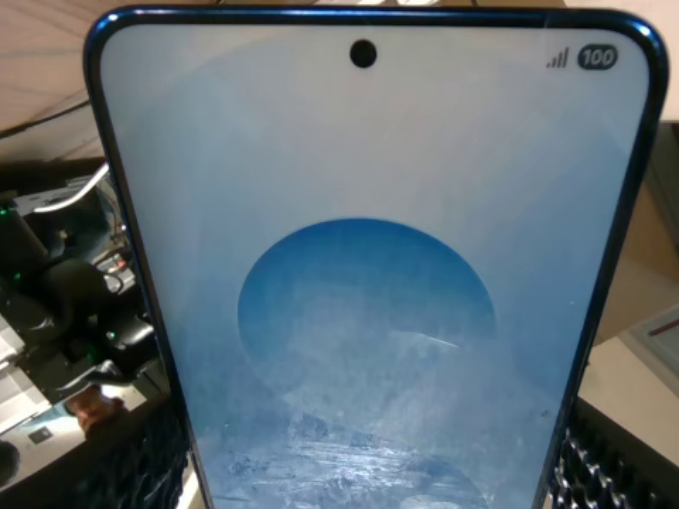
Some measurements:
Q1. camera to the phone at x=371, y=284 distance pls
Roughly is fine.
A1. about 75mm

Q2. What depth would a depth sensor at the camera report for the spot at x=559, y=195? Roughly is fine.
A2. about 65mm

Q3. At what distance from the camera does the spot at x=437, y=194 appear? Roughly is fine.
A3. about 67mm

Q4. Estimate the distance between the camera and the spot at x=555, y=105. Roughly is fine.
A4. about 59mm

Q5. Compute the depth of the spot at x=246, y=440 in camera coordinates. Roughly is fine.
A5. about 93mm

Q6. The spot at x=311, y=110 and the phone at x=371, y=284: distance? Roughly is fine.
A6. about 29mm

Q7. What distance is the spot at x=311, y=110 from the camera at? Roughly is fine.
A7. about 64mm

Q8. Using depth, how far is the spot at x=246, y=440 from the spot at x=555, y=105? Roughly is fine.
A8. about 81mm

